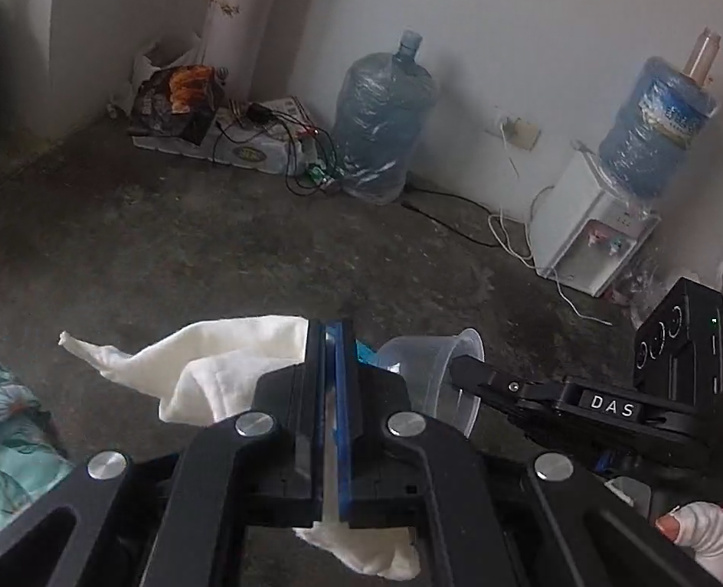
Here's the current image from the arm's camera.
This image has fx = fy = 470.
In camera coordinates, point (x=84, y=198) has a depth of 1.011 metres.
The camera sees point (x=527, y=180) at a depth of 1.513 metres.
Along the camera's viewing axis, point (x=618, y=47) is 1.138 metres out.
A string stretched from point (x=527, y=180) to point (x=368, y=438) would measure 1.586 metres.
Going straight from point (x=618, y=47) to point (x=103, y=183) covers 1.545 metres.
Seen from the camera, point (x=368, y=438) lies at a depth of 0.089 metres.
The camera sees point (x=14, y=260) at a depth of 0.821 metres.
